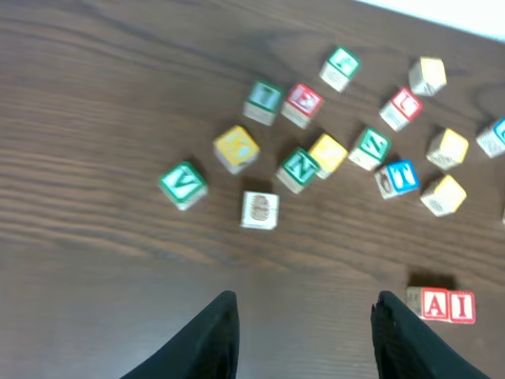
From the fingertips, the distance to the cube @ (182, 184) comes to 9.4 inches.
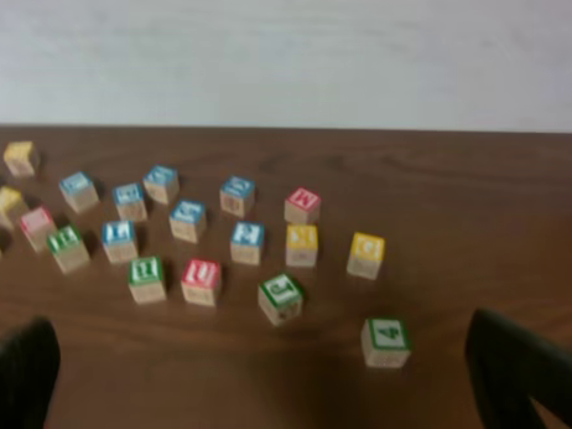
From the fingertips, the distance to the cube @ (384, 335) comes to 10.8 inches.
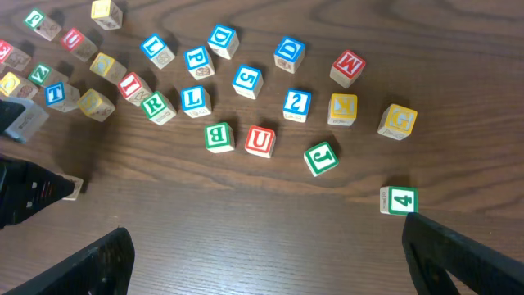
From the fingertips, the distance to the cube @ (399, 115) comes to 10.9 inches.
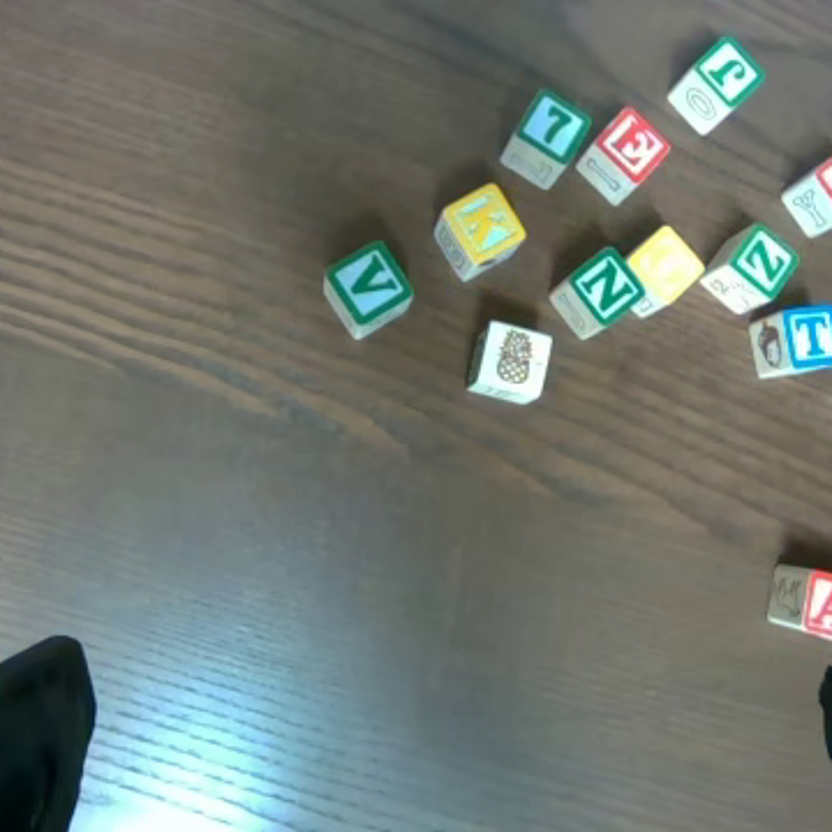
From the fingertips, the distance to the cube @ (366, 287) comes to 10.2 inches.
